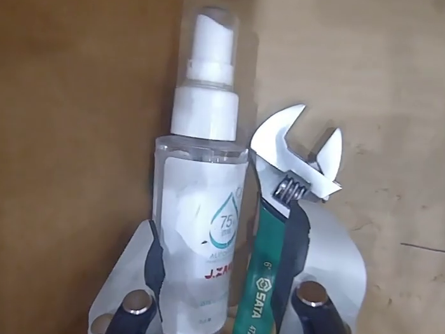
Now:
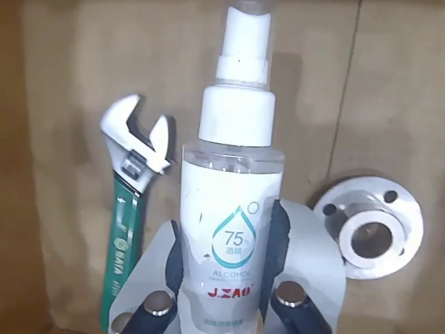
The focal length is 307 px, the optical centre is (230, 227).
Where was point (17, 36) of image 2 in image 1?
[171, 26]
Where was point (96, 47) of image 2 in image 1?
[280, 46]
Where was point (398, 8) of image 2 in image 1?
out of view
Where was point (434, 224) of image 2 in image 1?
out of view
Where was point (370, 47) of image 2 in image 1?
out of view
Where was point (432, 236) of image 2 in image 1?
out of view
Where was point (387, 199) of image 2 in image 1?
out of view
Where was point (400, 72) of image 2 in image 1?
out of view
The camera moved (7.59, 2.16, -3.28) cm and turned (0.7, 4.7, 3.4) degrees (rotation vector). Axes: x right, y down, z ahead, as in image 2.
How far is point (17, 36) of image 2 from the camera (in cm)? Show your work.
Match in image 1: (171, 26)
Lens distortion: too large to triangulate
Estimated depth ~ 16.1 cm
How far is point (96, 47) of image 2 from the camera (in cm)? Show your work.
Match in image 1: (280, 46)
Lens distortion: too large to triangulate
Estimated depth ~ 15.7 cm
